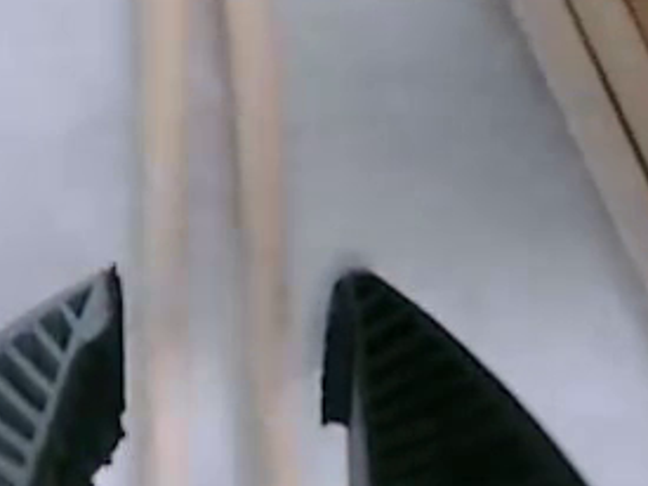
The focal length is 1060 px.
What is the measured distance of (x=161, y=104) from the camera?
0.409ft

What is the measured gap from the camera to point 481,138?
0.425 feet

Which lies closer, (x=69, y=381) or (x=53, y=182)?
(x=69, y=381)

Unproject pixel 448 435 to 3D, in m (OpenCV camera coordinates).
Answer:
(0.011, 0.018, 0.105)

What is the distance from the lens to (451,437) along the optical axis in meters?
0.104

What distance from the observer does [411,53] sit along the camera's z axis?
12.5 cm

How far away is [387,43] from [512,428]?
0.149ft

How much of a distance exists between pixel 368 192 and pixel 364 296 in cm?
1.3

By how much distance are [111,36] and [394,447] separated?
0.184 ft

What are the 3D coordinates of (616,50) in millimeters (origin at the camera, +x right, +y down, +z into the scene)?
(33, -22, 125)

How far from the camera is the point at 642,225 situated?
0.134 m

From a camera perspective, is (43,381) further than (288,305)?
No

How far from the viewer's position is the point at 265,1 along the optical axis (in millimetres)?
121

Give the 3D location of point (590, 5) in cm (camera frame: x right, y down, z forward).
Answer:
(3.0, -2.7, 12.3)

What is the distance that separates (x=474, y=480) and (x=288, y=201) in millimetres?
44

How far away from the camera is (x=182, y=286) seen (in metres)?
0.134

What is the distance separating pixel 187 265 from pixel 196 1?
33 mm

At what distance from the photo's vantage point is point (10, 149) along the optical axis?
127 mm

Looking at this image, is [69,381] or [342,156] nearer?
[69,381]

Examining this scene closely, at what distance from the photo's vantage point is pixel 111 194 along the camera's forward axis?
0.129 m

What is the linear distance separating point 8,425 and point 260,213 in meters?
0.042
